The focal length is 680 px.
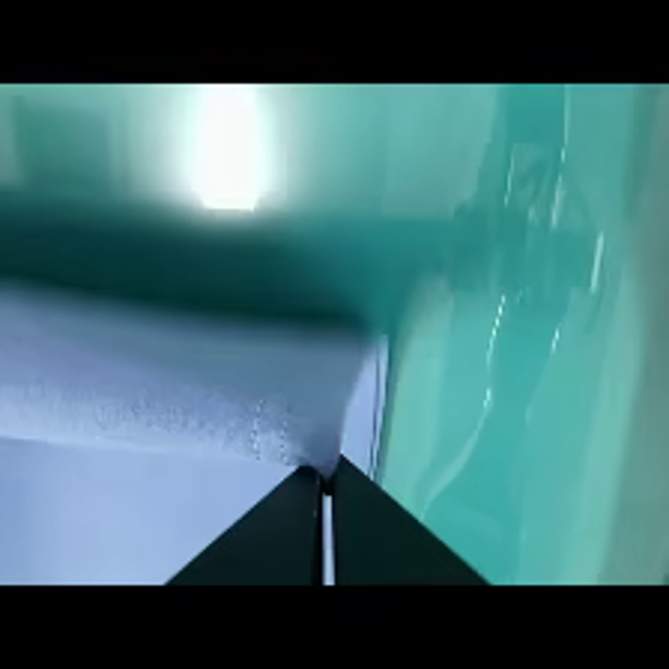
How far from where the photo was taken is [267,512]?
13.0 cm

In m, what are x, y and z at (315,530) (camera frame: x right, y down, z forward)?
(0.004, 0.029, 0.123)

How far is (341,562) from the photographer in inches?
4.79

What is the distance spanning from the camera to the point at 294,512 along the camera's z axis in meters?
0.131

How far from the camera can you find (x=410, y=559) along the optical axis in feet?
0.368

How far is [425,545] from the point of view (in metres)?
0.118

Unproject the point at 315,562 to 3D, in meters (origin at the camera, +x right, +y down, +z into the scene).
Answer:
(0.004, 0.032, 0.116)

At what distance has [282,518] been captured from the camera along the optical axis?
5.03 inches

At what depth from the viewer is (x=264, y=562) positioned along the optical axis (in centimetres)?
11.0

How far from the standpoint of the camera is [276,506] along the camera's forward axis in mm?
133

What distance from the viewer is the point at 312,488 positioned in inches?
5.63

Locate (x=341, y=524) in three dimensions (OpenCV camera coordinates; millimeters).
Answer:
(10, 29, 132)
